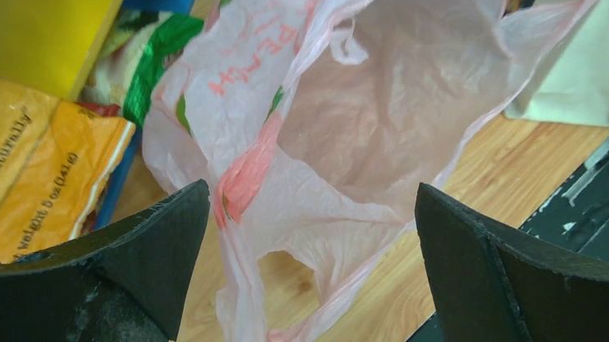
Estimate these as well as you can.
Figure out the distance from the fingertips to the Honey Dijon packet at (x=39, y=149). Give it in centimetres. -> 23.3 cm
